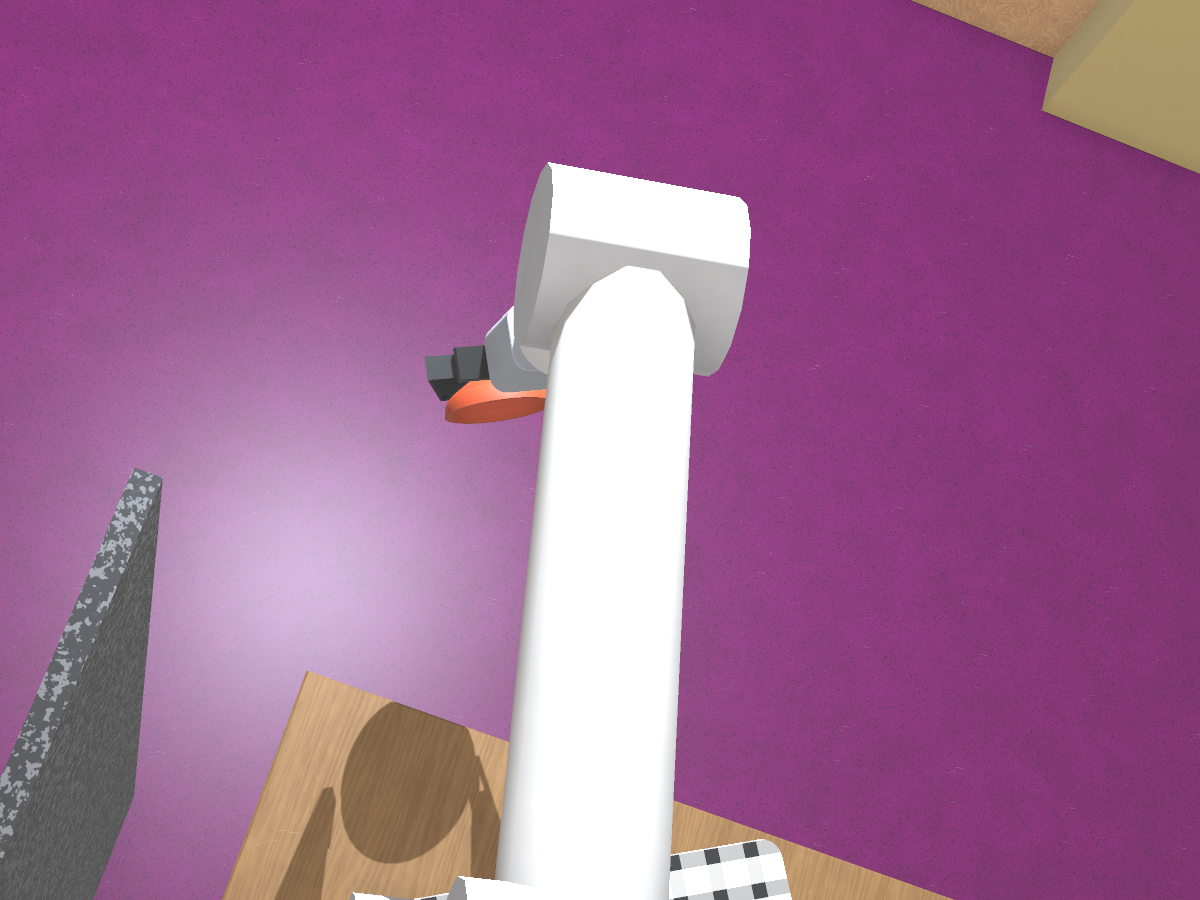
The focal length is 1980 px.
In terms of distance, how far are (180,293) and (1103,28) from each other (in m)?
1.332

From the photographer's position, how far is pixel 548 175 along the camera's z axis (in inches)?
45.37

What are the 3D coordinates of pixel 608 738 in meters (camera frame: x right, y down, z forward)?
(0.004, 0.137, 0.938)

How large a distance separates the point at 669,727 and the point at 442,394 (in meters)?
0.496

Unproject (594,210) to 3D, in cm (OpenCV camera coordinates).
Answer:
(-0.3, -13.6, 112.6)

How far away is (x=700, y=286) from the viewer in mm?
1133

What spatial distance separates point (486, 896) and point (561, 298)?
380 mm

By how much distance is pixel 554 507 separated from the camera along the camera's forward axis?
3.392 feet

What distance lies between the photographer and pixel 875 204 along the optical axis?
282.9 centimetres

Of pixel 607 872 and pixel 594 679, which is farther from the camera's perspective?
pixel 594 679

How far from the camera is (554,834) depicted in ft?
2.980

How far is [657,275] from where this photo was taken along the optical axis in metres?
1.125

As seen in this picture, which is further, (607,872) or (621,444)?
(621,444)

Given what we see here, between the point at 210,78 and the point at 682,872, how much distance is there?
1474 mm

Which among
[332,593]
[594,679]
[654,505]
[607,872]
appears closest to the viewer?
[607,872]

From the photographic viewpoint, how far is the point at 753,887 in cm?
160.1

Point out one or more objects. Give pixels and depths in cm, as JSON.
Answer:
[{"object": "bowl", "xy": [479, 411], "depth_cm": 149.1}]

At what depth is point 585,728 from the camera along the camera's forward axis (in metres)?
0.940
